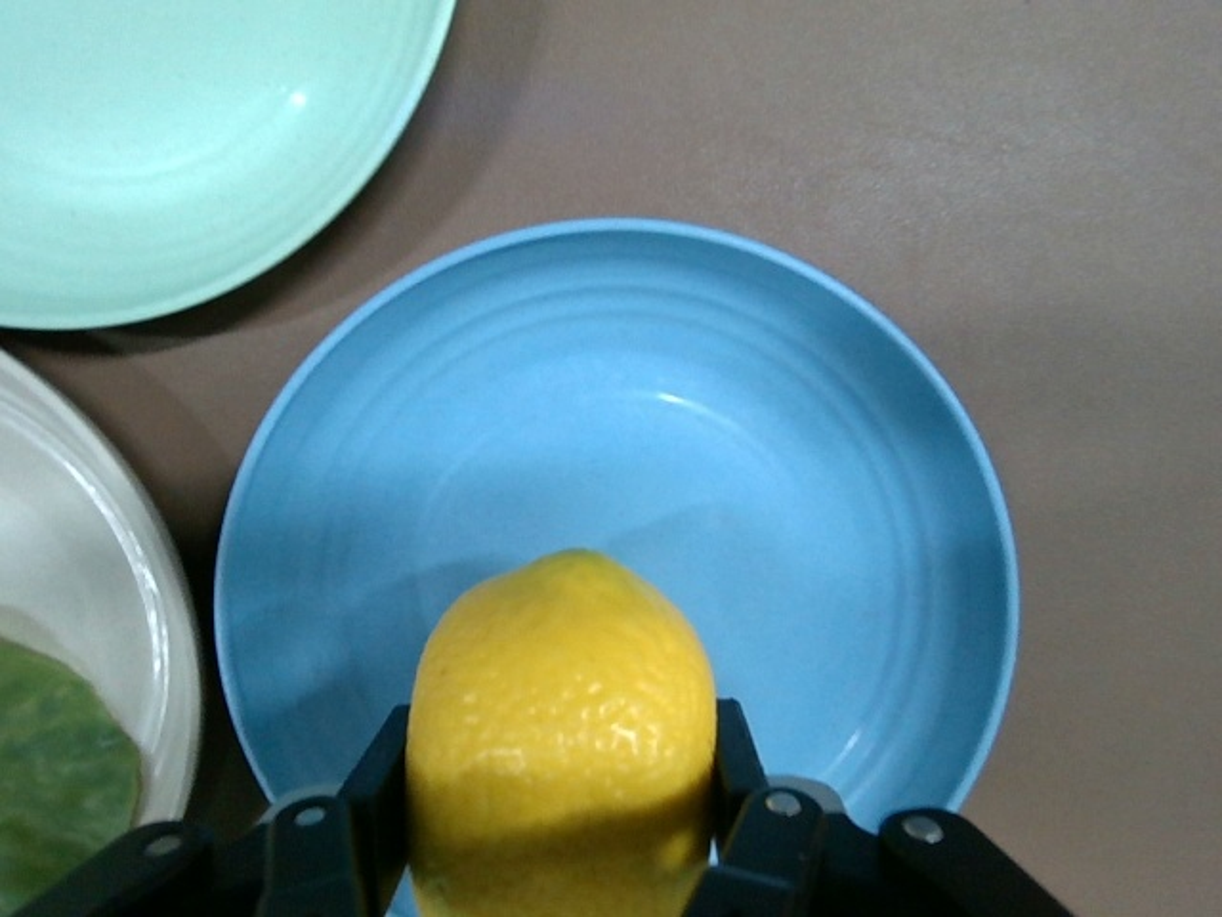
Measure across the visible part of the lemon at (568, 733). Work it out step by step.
Actual size ≈ 5.5 cm
Edge pixels: (407, 733), (715, 733)
Apparent size = 715 − 407 = 308 px
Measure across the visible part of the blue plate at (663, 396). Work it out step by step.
Actual size ≈ 19.1 cm
Edge pixels: (232, 498), (1010, 535)
Apparent size = √((1010 − 232)² + (535 − 498)²) = 779 px
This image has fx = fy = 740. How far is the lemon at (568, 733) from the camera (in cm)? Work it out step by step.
Distance = focal length × actual size ÷ apparent size = 740 × 5.5 ÷ 308 = 13.2 cm
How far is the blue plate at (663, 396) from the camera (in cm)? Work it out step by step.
Distance = focal length × actual size ÷ apparent size = 740 × 19.1 ÷ 779 = 18.1 cm
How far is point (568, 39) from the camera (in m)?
0.192
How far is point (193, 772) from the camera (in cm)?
19.5
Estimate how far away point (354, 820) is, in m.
0.115
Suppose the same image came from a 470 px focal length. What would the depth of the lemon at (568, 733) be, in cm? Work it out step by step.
Distance = focal length × actual size ÷ apparent size = 470 × 5.5 ÷ 308 = 8.4 cm
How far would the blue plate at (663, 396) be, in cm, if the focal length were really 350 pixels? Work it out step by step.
Distance = focal length × actual size ÷ apparent size = 350 × 19.1 ÷ 779 = 8.6 cm
